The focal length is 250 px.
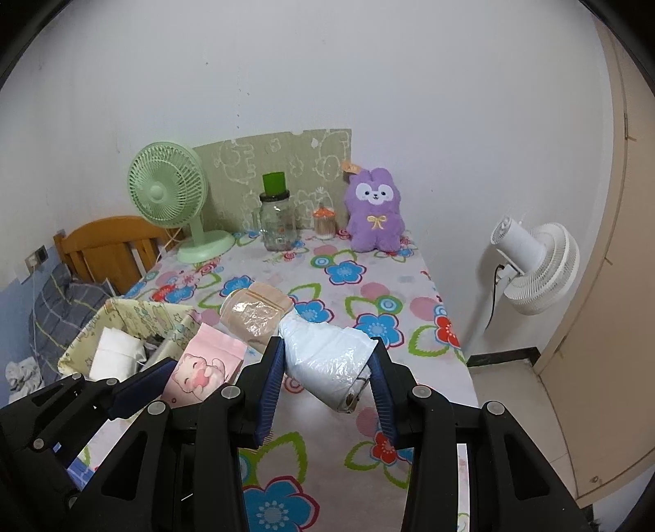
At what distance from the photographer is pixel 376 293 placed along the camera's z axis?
45.3cm

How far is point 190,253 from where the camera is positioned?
0.604 meters

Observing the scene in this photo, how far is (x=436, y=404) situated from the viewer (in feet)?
0.225

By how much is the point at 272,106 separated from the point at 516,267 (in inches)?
31.12

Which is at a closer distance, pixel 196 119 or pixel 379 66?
pixel 379 66

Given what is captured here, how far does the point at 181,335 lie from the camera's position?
0.825 feet

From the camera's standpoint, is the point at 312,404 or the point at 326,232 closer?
the point at 312,404

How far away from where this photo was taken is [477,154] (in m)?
0.554

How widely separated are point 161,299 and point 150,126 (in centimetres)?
57.0

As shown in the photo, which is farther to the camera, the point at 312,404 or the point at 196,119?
the point at 196,119

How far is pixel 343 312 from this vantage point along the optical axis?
1.359 feet

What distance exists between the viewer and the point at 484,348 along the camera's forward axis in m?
0.985

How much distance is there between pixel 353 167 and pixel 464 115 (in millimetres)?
356

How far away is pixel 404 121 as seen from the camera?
0.538m

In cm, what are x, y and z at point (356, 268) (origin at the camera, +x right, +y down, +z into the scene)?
(6.5, -2.5, 52.9)

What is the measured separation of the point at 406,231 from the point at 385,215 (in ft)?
0.505

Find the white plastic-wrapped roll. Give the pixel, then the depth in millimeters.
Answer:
(328, 356), 108 millimeters

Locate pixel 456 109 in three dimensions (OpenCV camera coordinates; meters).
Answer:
(0.350, -0.459, 0.493)
